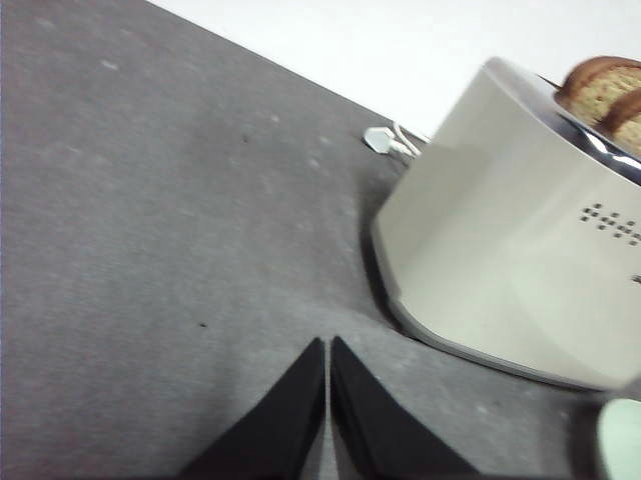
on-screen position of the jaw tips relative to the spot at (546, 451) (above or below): Above.
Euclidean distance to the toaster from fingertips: 187 mm.
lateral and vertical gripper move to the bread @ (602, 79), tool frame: 190 mm to the right and 65 mm up.
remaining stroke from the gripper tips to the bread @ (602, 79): 231 mm.
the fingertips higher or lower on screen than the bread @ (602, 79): Lower.
